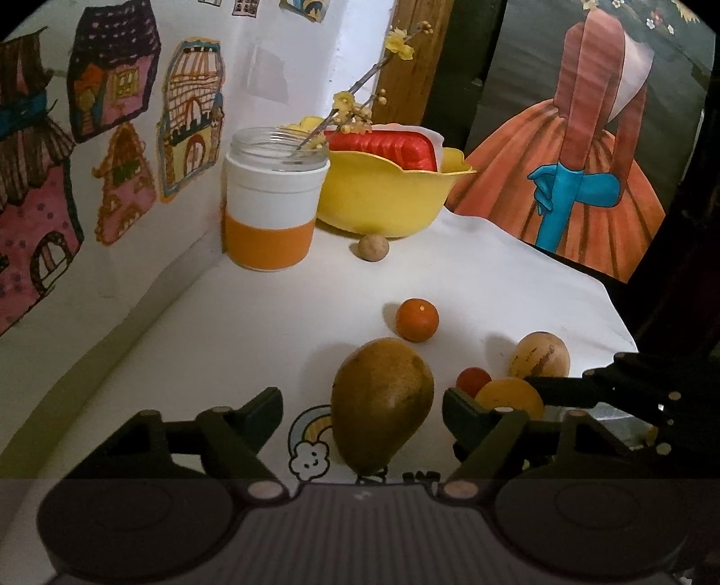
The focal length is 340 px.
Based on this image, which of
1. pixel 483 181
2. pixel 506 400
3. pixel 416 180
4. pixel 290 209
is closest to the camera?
pixel 506 400

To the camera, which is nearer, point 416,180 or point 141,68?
point 141,68

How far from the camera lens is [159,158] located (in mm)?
148

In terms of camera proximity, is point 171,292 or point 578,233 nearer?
point 171,292

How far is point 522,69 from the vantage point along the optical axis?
1.593 ft

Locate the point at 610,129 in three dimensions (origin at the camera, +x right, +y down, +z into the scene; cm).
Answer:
(55.7, -41.1, 50.8)

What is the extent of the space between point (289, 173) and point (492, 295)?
23.0cm

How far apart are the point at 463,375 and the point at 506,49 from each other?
0.66m

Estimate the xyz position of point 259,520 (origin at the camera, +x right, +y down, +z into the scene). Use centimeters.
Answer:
(-1.8, 3.7, 4.9)

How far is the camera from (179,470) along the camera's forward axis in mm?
61

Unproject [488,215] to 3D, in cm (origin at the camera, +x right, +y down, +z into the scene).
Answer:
(28.8, -22.2, 70.8)

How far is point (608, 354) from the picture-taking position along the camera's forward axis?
0.947 feet

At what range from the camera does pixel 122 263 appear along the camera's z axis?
0.471 feet

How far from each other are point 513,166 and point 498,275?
16.31 inches

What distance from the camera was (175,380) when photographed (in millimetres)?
172

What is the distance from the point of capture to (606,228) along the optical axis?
0.66 m

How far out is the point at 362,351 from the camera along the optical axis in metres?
0.16

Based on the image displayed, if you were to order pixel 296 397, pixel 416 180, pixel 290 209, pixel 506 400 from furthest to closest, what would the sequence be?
pixel 416 180
pixel 290 209
pixel 296 397
pixel 506 400

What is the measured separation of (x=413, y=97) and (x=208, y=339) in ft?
1.37

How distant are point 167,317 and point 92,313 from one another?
0.08 metres

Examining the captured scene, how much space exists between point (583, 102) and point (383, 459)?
779 mm

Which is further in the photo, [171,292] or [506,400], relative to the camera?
[171,292]

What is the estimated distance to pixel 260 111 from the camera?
0.26 metres
